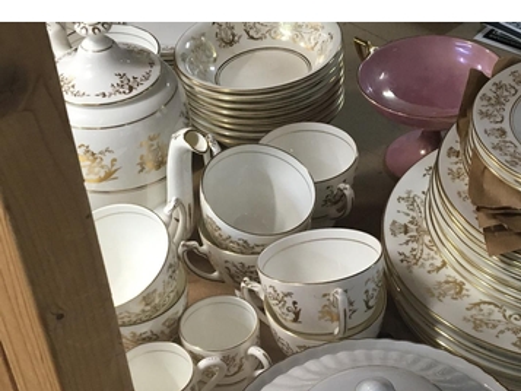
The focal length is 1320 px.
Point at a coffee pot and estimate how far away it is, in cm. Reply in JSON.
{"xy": [120, 115], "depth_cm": 97.7}
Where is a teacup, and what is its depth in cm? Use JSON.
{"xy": [321, 280], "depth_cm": 96.0}
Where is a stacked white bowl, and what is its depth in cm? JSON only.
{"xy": [260, 76], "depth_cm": 114.2}
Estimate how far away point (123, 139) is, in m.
0.981
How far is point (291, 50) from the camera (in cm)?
116.4
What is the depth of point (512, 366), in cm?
92.3
